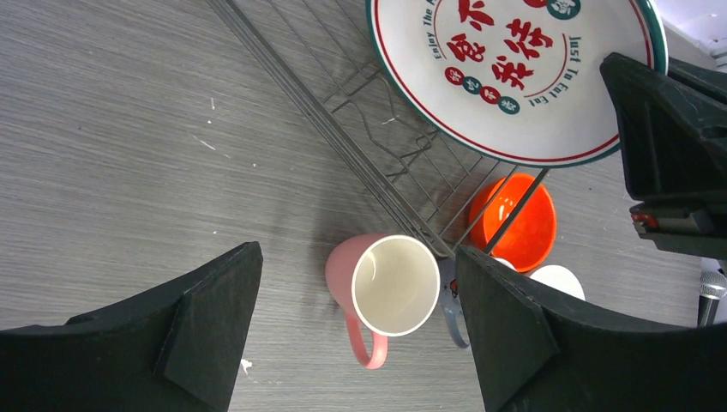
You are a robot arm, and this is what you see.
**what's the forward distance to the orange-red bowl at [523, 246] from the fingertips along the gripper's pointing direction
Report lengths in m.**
0.166 m.

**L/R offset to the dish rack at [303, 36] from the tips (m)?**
Left by 0.057 m.

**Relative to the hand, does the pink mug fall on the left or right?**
Right.

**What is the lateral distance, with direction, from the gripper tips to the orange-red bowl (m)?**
Right by 0.195 m.

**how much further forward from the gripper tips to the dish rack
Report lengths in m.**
0.297 m.

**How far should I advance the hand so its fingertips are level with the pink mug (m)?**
0.115 m.

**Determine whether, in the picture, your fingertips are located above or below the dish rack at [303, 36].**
Below.

